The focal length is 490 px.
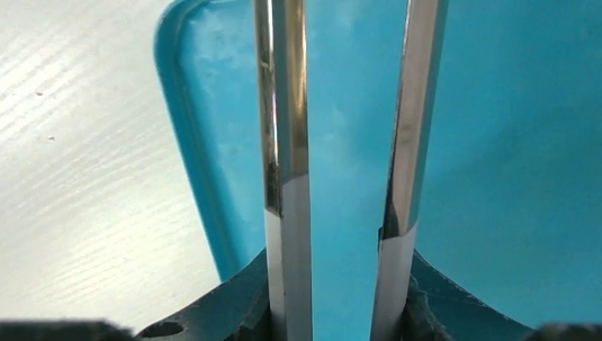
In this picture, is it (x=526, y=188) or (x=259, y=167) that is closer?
(x=526, y=188)

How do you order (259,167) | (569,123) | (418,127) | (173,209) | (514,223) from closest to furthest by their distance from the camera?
(418,127), (569,123), (514,223), (259,167), (173,209)

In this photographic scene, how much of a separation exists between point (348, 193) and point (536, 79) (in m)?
0.08

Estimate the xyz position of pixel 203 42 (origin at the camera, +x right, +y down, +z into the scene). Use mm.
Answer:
(-36, -48, 185)

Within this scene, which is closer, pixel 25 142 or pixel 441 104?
pixel 441 104

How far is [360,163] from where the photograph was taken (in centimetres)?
18.8

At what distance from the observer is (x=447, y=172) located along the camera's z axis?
17.8 centimetres

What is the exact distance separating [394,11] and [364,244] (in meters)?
0.09

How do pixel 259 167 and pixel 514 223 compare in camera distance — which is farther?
pixel 259 167

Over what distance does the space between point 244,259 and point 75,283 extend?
10.6cm

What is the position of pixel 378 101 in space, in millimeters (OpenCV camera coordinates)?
(28, -25, 175)

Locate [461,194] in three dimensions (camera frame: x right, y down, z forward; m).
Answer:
(0.061, 0.009, 0.180)

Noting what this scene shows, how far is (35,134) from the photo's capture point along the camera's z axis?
0.760 feet

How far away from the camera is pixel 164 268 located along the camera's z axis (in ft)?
0.80

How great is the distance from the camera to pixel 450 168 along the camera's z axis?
0.18m

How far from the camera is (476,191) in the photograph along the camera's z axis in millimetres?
178

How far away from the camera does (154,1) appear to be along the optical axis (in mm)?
187

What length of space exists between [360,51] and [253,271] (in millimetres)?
95

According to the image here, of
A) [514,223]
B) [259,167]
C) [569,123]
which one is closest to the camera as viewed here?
[569,123]

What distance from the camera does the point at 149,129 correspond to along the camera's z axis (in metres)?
0.21

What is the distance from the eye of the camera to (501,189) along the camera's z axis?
0.17 metres

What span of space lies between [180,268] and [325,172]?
95mm

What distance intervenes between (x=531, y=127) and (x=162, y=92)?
0.444 ft
